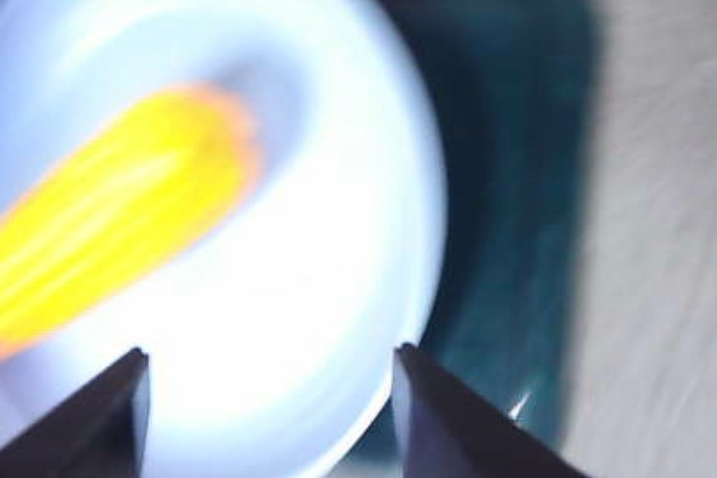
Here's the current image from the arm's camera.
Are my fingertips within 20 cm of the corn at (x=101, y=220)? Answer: yes
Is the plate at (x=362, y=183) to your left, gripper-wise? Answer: no
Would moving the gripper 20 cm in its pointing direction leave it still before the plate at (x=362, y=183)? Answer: no
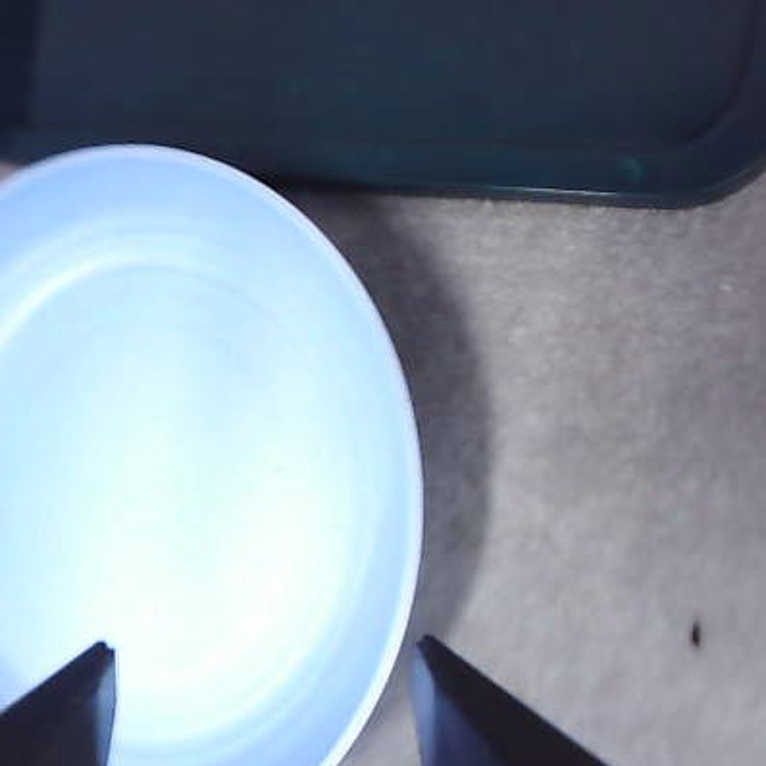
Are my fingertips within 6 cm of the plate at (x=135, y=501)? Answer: no
